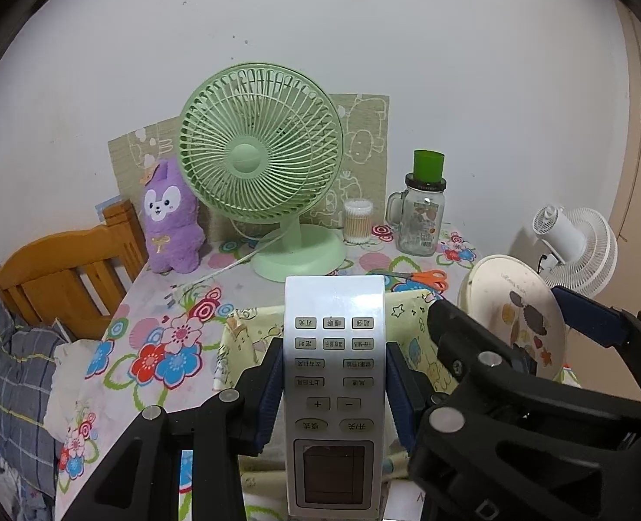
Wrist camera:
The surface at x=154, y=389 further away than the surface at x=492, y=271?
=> yes
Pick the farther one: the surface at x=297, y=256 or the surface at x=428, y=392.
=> surface at x=297, y=256
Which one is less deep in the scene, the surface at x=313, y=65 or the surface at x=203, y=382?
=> surface at x=203, y=382
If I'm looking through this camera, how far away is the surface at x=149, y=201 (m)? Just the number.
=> 0.430
